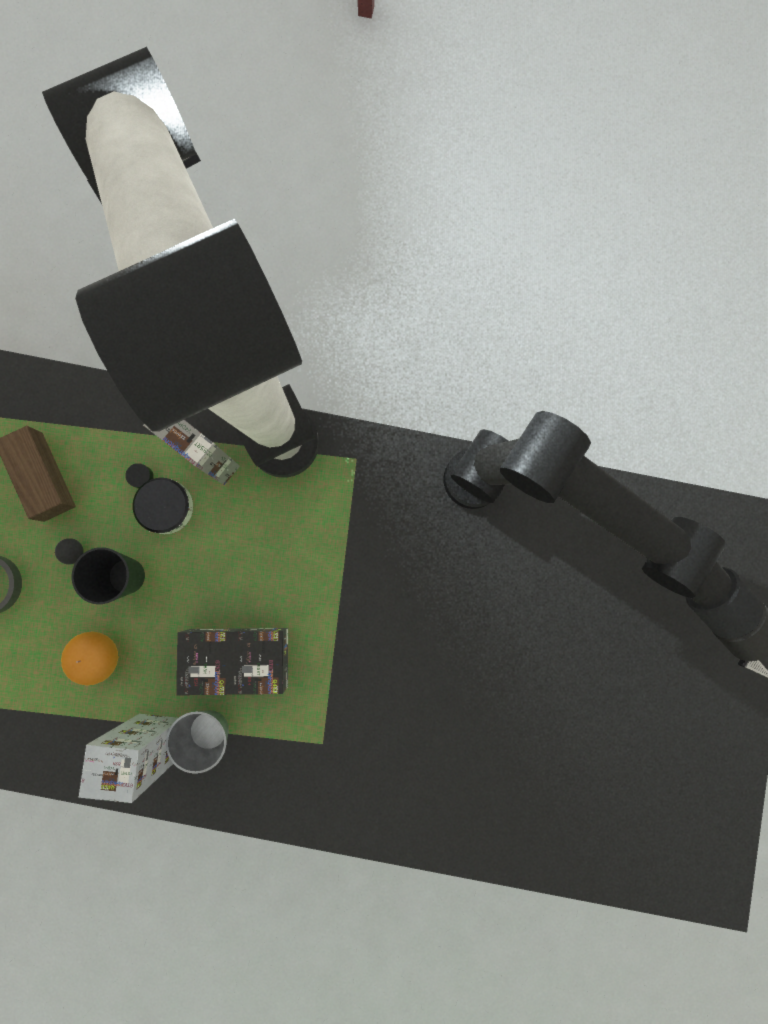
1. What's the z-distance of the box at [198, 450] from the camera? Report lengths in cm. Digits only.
90.0
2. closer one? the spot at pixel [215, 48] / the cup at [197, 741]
cup at [197, 741]
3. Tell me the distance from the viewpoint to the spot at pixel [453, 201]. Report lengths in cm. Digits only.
197.5
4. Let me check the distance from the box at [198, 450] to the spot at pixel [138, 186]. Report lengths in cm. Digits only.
49.2
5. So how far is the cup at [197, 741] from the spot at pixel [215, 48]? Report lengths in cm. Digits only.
197.2
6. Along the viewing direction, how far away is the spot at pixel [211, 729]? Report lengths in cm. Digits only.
103.7
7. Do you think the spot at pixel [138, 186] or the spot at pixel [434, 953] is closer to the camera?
spot at pixel [138, 186]
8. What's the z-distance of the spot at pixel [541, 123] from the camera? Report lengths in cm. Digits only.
200.5
